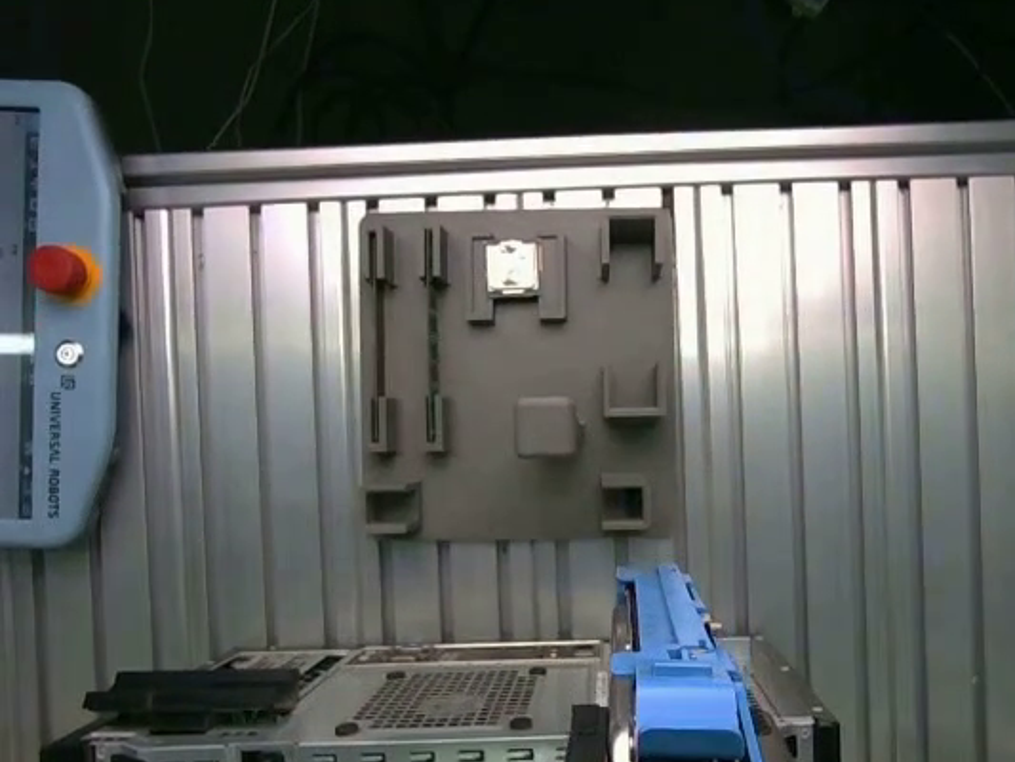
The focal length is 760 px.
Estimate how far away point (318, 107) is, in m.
1.340
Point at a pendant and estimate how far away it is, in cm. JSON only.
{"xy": [58, 315], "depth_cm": 47.2}
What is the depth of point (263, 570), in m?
0.510
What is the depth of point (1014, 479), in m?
0.511
